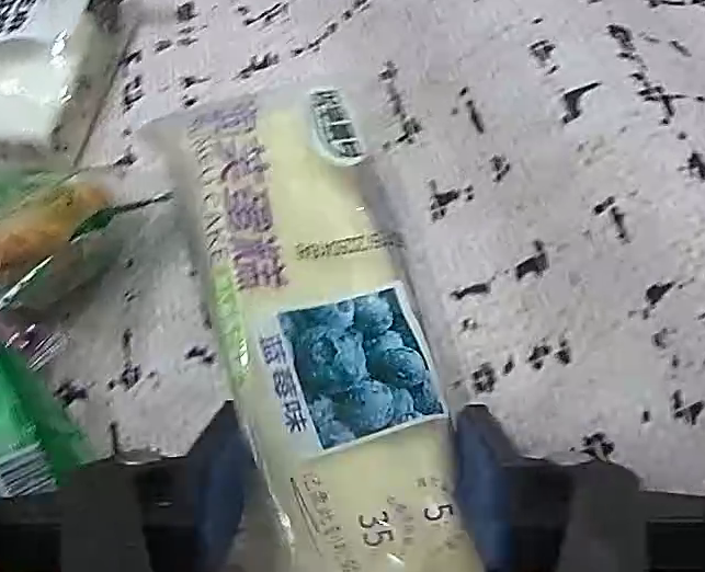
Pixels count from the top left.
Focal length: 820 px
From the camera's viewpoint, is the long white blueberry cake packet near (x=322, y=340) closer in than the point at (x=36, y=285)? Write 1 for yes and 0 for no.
1
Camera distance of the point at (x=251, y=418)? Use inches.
Close to 5 inches.
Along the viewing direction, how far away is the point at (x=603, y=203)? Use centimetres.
I'd estimate 16 centimetres.
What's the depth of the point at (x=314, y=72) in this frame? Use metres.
The camera is 0.22 metres from the point at (x=314, y=72).
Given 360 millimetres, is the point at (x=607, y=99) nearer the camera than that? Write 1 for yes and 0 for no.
1
